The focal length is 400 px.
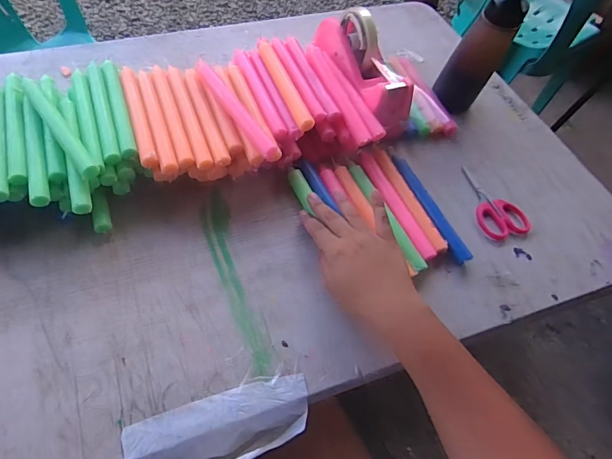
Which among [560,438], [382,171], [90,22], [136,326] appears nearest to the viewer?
[136,326]

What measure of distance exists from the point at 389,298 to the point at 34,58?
23.59 inches

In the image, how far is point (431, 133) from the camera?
1.951 feet

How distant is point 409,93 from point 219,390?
1.350ft

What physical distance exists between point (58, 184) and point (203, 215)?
0.532 ft

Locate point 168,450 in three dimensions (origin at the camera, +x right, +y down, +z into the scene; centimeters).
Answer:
(-12.5, 19.7, 36.1)

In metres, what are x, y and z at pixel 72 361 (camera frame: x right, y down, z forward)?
(-0.227, 0.127, 0.370)

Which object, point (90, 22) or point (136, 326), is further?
point (90, 22)

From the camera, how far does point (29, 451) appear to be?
331 millimetres

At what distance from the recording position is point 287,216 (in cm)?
49.0

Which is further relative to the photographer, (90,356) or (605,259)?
(605,259)

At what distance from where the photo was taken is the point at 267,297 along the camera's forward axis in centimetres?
44.2

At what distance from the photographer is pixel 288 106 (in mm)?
483

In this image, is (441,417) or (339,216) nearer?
(441,417)

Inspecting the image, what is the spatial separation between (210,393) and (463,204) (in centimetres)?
37.9

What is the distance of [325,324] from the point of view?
1.432 feet

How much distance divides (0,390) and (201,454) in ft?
0.633

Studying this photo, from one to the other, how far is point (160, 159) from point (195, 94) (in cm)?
11.0

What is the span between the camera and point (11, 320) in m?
0.373

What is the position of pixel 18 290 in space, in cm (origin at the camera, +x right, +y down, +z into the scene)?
(-30.0, 6.4, 38.6)

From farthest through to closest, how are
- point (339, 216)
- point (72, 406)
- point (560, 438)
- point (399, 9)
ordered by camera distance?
point (560, 438), point (399, 9), point (339, 216), point (72, 406)

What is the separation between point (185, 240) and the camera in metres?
0.453

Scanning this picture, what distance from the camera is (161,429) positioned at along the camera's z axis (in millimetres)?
362
